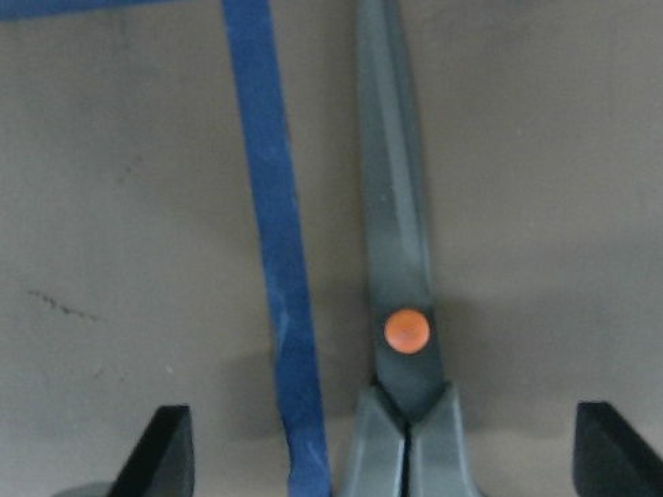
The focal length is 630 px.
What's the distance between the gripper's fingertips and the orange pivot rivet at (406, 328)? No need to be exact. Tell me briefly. The orange pivot rivet at (406, 328) lies roughly 4 centimetres from the fingertips.
